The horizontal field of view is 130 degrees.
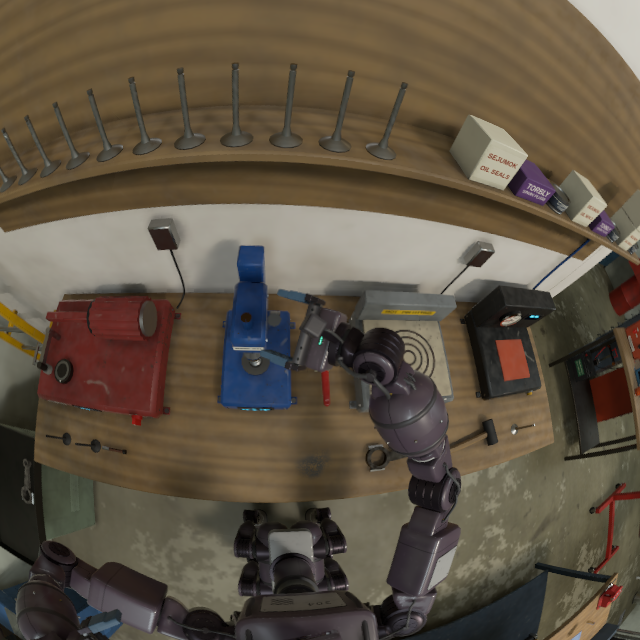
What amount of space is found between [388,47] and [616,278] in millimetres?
6145

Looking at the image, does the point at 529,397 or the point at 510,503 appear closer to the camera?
the point at 529,397

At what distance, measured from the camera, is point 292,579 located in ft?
2.274

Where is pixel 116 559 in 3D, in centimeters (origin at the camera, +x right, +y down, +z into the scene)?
(-138.0, 162.4, 105.6)

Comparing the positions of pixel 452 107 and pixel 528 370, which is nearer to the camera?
pixel 452 107

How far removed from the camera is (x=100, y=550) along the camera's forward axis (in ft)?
3.445

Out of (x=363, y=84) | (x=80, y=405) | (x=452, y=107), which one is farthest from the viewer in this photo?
(x=80, y=405)

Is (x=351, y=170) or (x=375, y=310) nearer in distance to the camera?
(x=351, y=170)

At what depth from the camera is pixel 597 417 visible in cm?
184.4

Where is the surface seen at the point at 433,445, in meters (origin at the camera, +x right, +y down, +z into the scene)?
(0.185, 0.205, 0.406)

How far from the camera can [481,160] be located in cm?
35.2

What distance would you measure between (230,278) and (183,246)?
223mm

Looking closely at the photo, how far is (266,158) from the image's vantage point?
34.7 centimetres

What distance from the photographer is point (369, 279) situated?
1.019m

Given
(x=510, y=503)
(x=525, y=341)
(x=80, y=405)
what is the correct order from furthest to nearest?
1. (x=510, y=503)
2. (x=525, y=341)
3. (x=80, y=405)

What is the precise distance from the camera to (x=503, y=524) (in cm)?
151.4

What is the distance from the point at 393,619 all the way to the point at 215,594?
155.7cm

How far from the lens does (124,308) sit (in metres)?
0.700

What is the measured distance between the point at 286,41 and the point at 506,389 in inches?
50.43

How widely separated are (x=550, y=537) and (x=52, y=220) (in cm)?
388.7

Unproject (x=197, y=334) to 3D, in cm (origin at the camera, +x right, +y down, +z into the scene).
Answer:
(-43.9, 5.2, 94.8)

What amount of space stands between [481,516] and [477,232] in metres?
2.070

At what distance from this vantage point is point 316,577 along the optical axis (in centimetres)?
88.7
